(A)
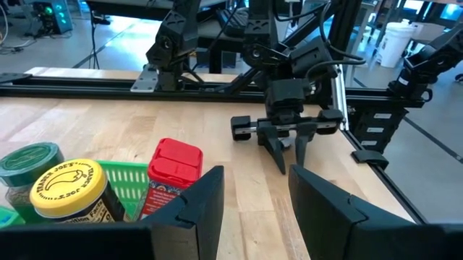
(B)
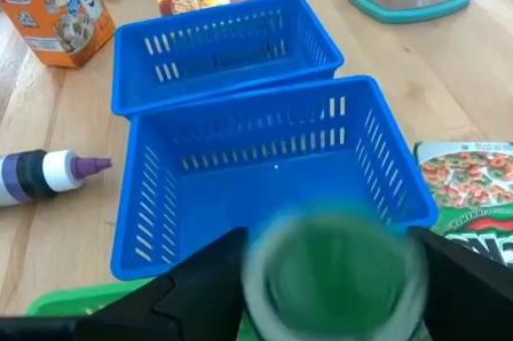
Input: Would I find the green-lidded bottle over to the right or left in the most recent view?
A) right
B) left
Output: A) right
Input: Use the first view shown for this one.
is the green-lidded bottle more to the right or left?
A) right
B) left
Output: B) left
